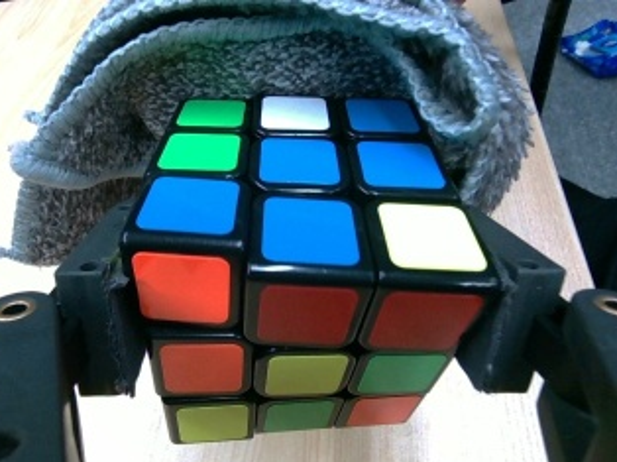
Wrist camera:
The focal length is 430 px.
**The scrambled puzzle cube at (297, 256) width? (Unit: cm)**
approximately 6.3cm

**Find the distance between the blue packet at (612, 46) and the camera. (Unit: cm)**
approximately 112.9cm

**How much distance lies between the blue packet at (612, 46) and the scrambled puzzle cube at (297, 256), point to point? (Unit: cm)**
approximately 149.6cm

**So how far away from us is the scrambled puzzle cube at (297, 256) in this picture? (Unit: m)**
approximately 0.072m

